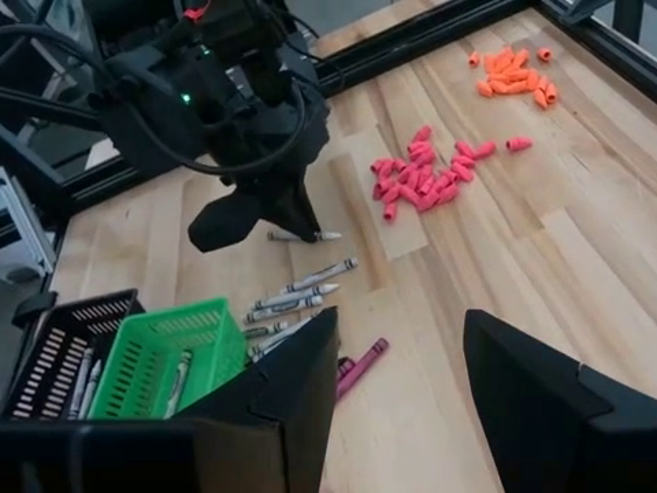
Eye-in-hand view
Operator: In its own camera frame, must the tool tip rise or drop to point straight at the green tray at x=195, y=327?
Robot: down
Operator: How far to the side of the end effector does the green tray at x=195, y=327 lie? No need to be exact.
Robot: left 16 cm
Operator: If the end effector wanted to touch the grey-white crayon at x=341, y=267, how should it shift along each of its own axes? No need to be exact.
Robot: left 3 cm / down 11 cm / forward 30 cm
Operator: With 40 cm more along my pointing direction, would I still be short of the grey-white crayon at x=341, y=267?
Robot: nope
